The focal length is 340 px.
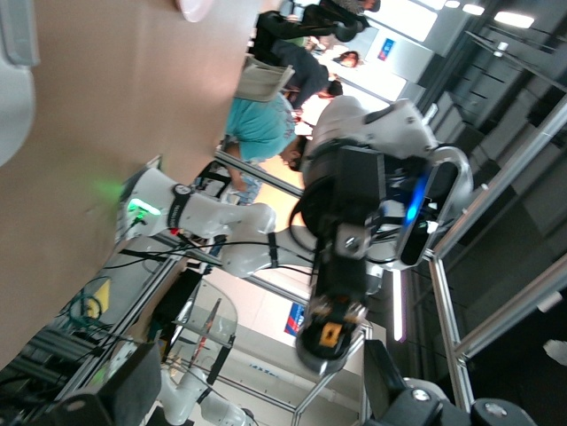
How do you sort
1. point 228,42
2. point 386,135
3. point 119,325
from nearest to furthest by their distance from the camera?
point 386,135
point 228,42
point 119,325

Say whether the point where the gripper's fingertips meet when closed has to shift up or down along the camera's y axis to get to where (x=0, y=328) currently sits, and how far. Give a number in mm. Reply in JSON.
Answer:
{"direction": "down", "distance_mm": 153}

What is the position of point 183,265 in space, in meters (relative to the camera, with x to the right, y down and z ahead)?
(-0.598, 0.286, 2.001)

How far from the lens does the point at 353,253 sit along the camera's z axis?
1.178 ft

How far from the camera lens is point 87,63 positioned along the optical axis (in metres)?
0.564

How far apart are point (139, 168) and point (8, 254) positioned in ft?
1.313

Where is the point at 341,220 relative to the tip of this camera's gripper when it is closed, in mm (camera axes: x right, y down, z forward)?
(68, -58, 199)

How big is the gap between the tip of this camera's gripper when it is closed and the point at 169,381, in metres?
1.591

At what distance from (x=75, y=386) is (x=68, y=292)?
660 millimetres

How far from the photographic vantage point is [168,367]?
167.0 centimetres

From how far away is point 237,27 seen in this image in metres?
1.178

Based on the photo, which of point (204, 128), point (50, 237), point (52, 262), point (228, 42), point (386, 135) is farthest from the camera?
point (204, 128)

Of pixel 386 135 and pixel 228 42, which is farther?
pixel 228 42

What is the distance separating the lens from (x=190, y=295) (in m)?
1.830

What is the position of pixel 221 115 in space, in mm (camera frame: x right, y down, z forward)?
(-279, -436, 1483)

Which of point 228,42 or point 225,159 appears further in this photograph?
point 225,159

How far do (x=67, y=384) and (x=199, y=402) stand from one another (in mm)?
525

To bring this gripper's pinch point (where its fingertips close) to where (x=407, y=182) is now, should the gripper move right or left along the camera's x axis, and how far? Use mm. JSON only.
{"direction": "right", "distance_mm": 156}

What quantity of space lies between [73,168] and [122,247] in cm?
45.5

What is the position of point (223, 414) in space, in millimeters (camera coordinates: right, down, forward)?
(-267, 839, 1451)

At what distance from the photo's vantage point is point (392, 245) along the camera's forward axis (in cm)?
47.0

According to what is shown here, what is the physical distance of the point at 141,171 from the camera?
3.103 feet

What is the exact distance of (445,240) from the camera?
57.55 inches

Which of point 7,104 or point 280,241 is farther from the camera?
point 280,241

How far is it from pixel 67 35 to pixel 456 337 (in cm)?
129.0

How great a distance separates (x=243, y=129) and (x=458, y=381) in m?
1.691

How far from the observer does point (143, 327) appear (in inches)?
65.41
